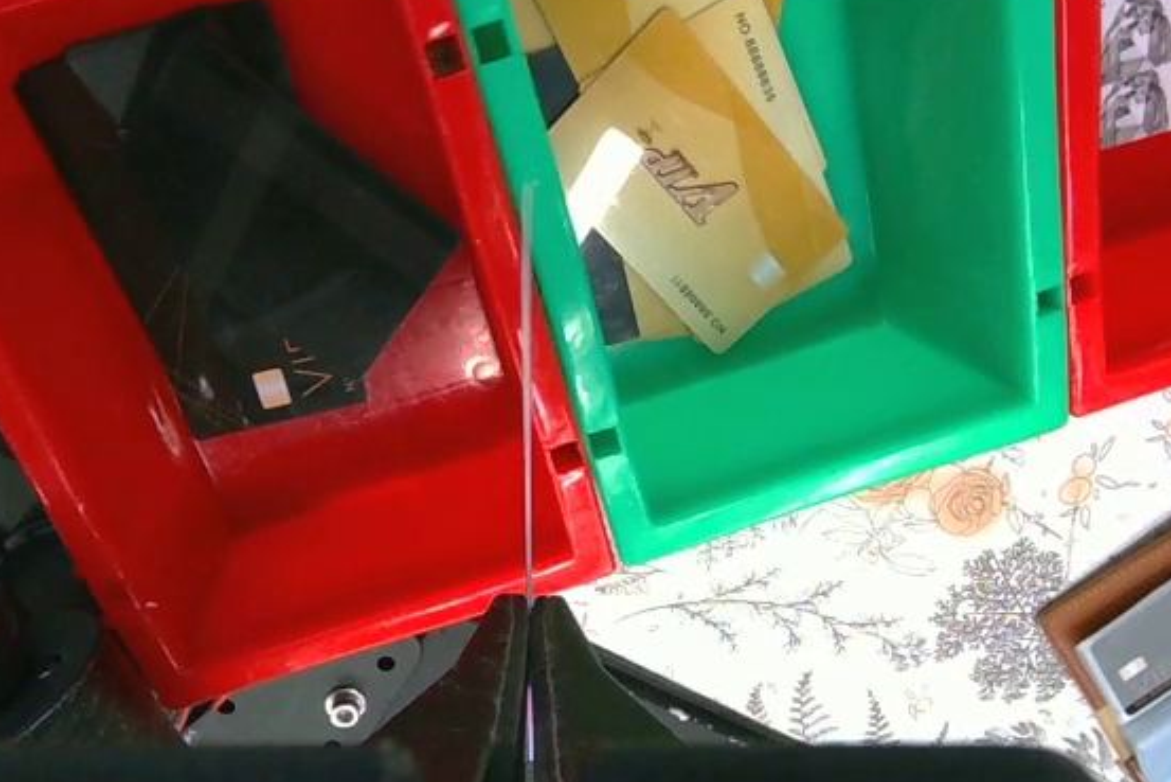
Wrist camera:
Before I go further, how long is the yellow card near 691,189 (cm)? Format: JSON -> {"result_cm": 8.4}
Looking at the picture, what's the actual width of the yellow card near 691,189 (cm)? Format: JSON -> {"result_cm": 5.4}
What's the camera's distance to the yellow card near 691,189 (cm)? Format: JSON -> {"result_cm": 26.2}
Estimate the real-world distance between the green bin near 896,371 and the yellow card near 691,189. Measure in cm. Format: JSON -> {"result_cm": 7.9}
